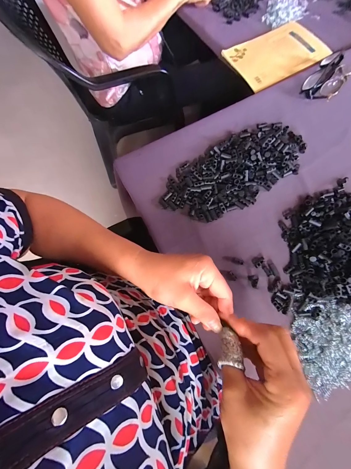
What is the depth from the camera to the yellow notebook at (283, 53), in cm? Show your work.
Edges: (221, 53), (331, 51)
Actual size across the view ≈ 25.2 cm
Size in the image = √((331 - 221)² + (53 - 51)²) = 110 px
Focal length ≈ 210 px
Distance = focal length × actual size / size in the image = 210 × 25.2 / 110 = 48.1 cm
